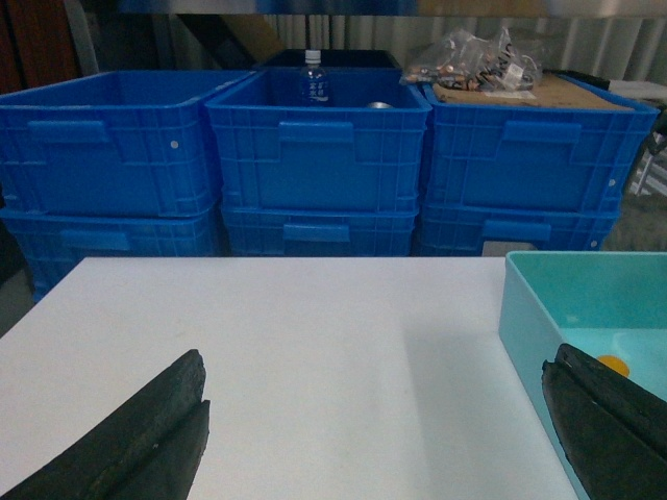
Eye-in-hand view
camera range to point (309, 68)	0.859 m
direct distance point (328, 385)–the blue box near (521, 333)	0.197 m
straight-line distance point (309, 68) to point (381, 158)	0.374 m
nearer of point (379, 311) and point (328, 385)	point (328, 385)
depth at the blue box near (521, 333)	0.415 m
